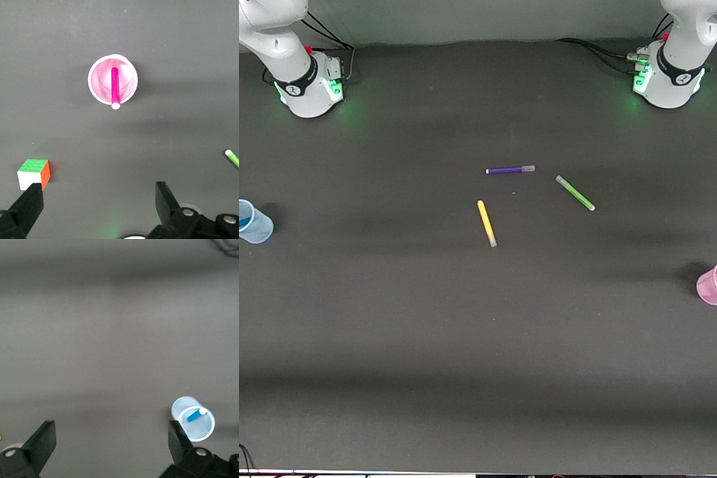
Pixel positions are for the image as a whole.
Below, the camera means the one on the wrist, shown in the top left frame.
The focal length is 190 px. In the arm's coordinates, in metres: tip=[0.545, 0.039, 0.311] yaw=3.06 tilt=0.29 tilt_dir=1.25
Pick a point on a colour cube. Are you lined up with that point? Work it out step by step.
Colour cube: pixel (34, 173)
Going straight down, the gripper lands at: (116, 100)
Offset right in the image: about -0.206 m
Offset up in the image: about -0.174 m
Image right, in the arm's axes = (cos(yaw), sin(yaw)) = (cos(3.06), sin(3.06)) = (-0.997, 0.082)
Image up, in the arm's axes = (-sin(yaw), cos(yaw)) = (-0.082, -0.997)
Move = offset right * image right + offset up * image up = -0.206 * (-0.997, 0.082) + (-0.174) * (-0.082, -0.997) = (0.220, 0.157) m
Target = tip + move = (0.545, 0.039) + (0.220, 0.157) = (0.765, 0.196) m
Length of the move = sqrt(0.220^2 + 0.157^2) = 0.270 m
Lined up (within 0.02 m)? 0.270 >= 0.02, so no
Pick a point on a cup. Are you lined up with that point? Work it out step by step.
Cup: pixel (101, 81)
Going straight down, the gripper lands at: (116, 100)
Offset right in the image: about -0.033 m
Offset up in the image: about 0.047 m
Image right, in the arm's axes = (cos(yaw), sin(yaw)) = (cos(3.06), sin(3.06)) = (-0.997, 0.082)
Image up, in the arm's axes = (-sin(yaw), cos(yaw)) = (-0.082, -0.997)
Move = offset right * image right + offset up * image up = -0.033 * (-0.997, 0.082) + 0.047 * (-0.082, -0.997) = (0.029, -0.050) m
Target = tip + move = (0.545, 0.039) + (0.029, -0.050) = (0.574, -0.011) m
Length of the move = sqrt(0.029^2 + (-0.050)^2) = 0.058 m
Lined up (within 0.02 m)? 0.058 >= 0.02, so no
